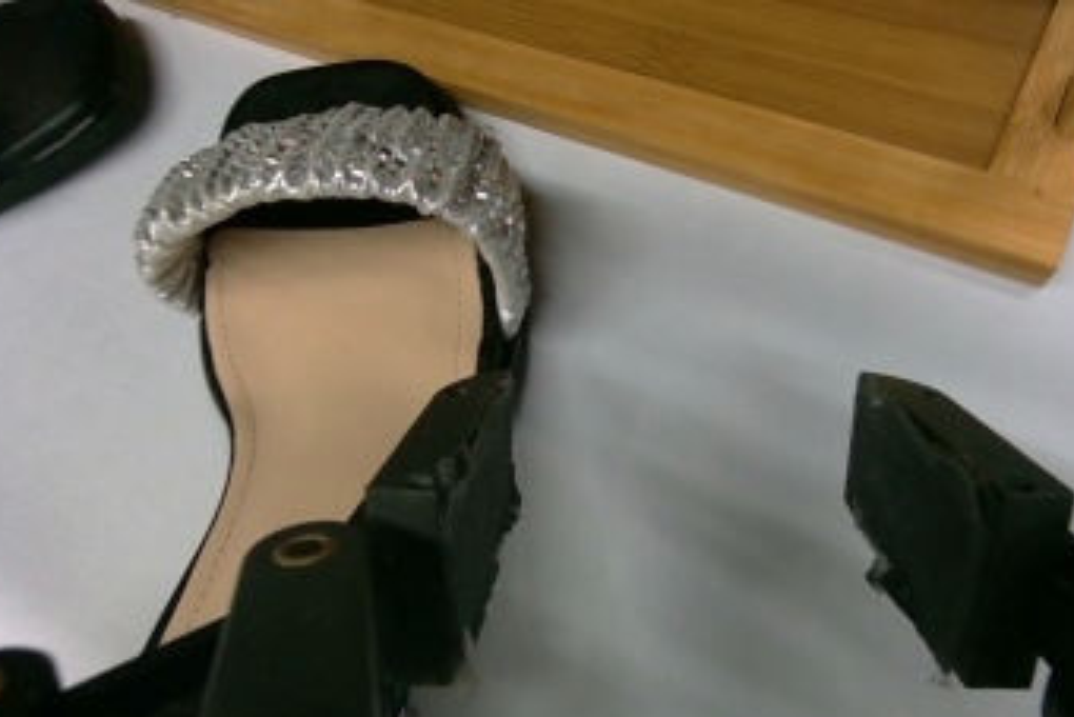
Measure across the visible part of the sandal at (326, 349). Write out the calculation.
Physical size ≈ 7.9 cm
Edge pixels: (207, 354), (523, 341)
Size in the image = √((523 - 207)² + (354 - 341)²) = 316 px
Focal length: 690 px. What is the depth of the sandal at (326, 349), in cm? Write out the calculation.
Distance = focal length · physical size / size in the image = 690 · 7.9 / 316 = 17.2 cm
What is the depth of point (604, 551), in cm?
15.3
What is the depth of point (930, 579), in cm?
8.0
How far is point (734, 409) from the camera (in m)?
0.161
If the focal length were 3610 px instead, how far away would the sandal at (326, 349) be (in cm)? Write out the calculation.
Distance = focal length · physical size / size in the image = 3610 · 7.9 / 316 = 90.2 cm
